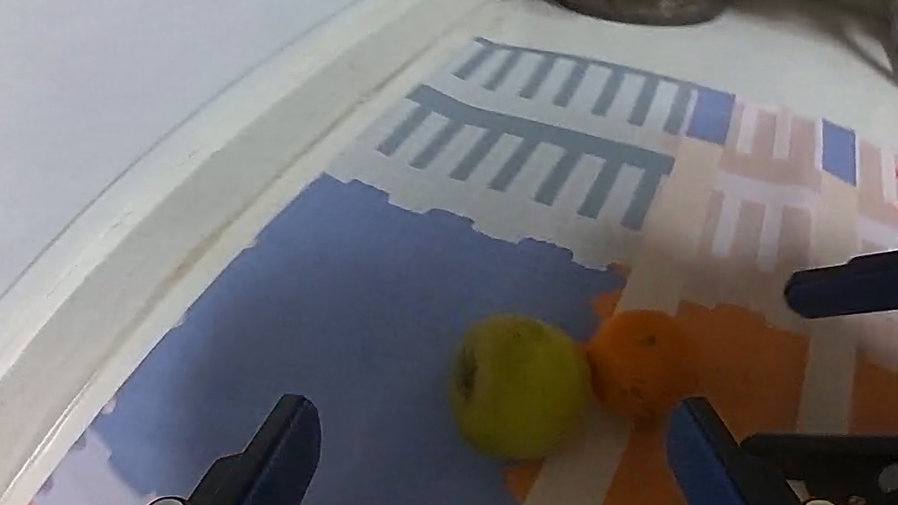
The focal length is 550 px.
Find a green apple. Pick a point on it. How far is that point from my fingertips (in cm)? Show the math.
Where the fingertips would meet: at (491, 401), depth ≈ 13.1 cm
Green apple: at (517, 375), depth ≈ 16.3 cm
Ahead = object depth − fingertip depth = 16.3 − 13.1 = 3.2 cm
Right of the fingertips ≈ 0.8 cm
Down from the fingertips ≈ 0.1 cm
Distance = √(ahead² + right² + down²) = √(3.2² + 0.8² + 0.1²) = 3.3 cm
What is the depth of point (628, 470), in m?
0.180
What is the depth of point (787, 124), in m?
0.308
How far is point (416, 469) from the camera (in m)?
0.186
